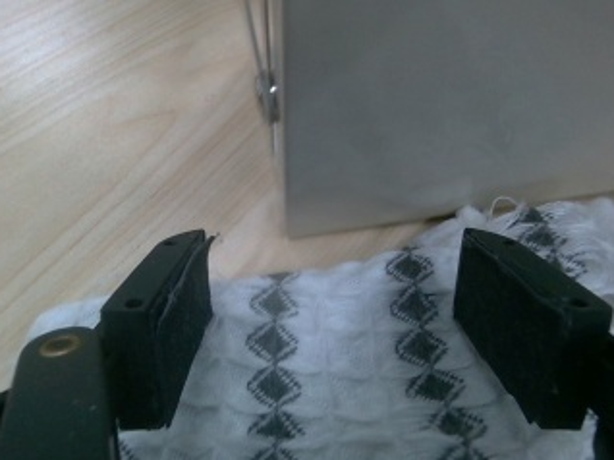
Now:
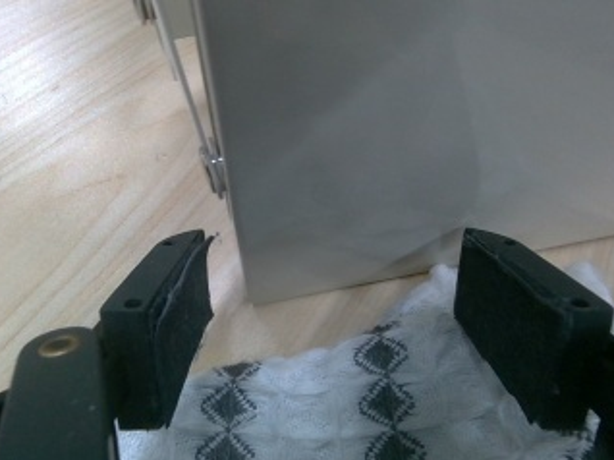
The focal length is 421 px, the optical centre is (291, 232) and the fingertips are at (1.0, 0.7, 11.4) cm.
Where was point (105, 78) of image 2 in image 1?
[150, 28]
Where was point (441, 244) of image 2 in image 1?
[466, 192]
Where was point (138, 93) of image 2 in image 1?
[185, 41]
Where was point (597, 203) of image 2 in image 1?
[612, 159]
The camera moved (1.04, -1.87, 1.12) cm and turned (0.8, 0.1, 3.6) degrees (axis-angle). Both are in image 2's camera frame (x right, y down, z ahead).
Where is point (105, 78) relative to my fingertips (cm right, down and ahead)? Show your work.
In image 1: (150, 28)
Lens distortion: small
With the camera's turn undone = (150, 28) rotated by (-0.8, -0.1, -3.6) degrees = (138, 44)
Shift in y = 44 - 78 = -34 px
Pixels from centre = 44 - 232 = -188 px
Depth = (focal length · move down - pixels from centre · move ahead) / shift = (421 · (-1.87) - (-188) · 1.12) / (-34) = (-787.27 - (-210.56)) / (-34) = -576.71 / (-34) = 17.0 cm
Right of the camera = (x - centre x) · depth / focal length = (105 - 291) · 17.0 / 421 = -7.5 cm
Down from the camera = (y - centre y) · depth / focal length = (78 - 232) · 17.0 / 421 = -6.2 cm
Offset = (right, down, depth) - fingertips = (-7.5, -6.2, 17.0) - (1.0, 0.7, 11.4) = (-8.5, -6.9, 5.6) cm
Between the fingers? no
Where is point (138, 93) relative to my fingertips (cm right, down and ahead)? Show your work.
In image 1: (185, 41)
Lens distortion: small
With the camera's turn undone = (185, 41) rotated by (-0.8, -0.1, -3.6) degrees = (173, 55)
Shift in y = 55 - 93 = -38 px
Pixels from centre = 55 - 232 = -177 px
Depth = (focal length · move down - pixels from centre · move ahead) / shift = (421 · (-1.87) - (-177) · 1.12) / (-38) = (-787.27 - (-198.24)) / (-38) = -589.03 / (-38) = 15.5 cm
Right of the camera = (x - centre x) · depth / focal length = (138 - 291) · 15.5 / 421 = -5.6 cm
Down from the camera = (y - centre y) · depth / focal length = (93 - 232) · 15.5 / 421 = -5.1 cm
Offset = (right, down, depth) - fingertips = (-5.6, -5.1, 15.5) - (1.0, 0.7, 11.4) = (-6.6, -5.8, 4.1) cm
Between the fingers? no
